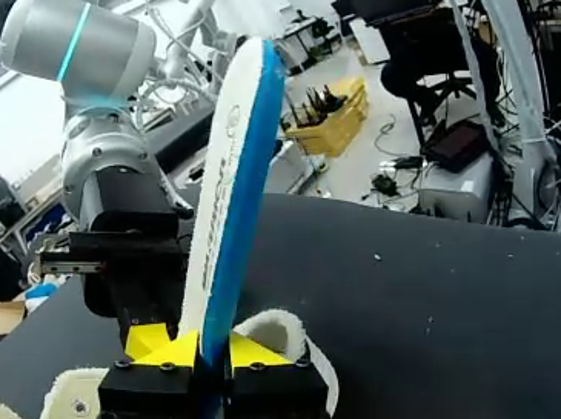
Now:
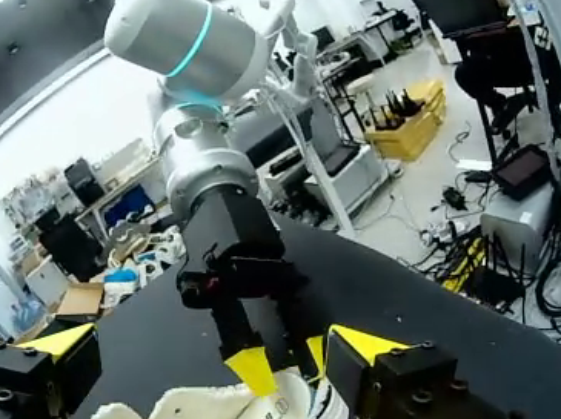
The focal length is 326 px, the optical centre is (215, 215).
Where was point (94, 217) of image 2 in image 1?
[16, 238]
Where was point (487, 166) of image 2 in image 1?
[417, 152]
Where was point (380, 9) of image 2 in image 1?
[299, 17]
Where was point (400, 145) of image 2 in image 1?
[323, 140]
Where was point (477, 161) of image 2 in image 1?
[405, 150]
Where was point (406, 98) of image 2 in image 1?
[328, 94]
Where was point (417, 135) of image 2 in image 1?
[340, 130]
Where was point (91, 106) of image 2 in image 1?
[9, 122]
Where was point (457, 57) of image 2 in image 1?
[379, 53]
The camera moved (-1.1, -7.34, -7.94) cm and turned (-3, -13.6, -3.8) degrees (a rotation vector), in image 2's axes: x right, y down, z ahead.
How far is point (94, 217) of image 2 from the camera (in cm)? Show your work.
Match in image 1: (16, 238)
Lens distortion: too large to triangulate
Estimated depth ≈ 423.6 cm
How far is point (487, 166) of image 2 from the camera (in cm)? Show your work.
Match in image 1: (417, 152)
Lens distortion: too large to triangulate
Estimated depth ≈ 133.2 cm
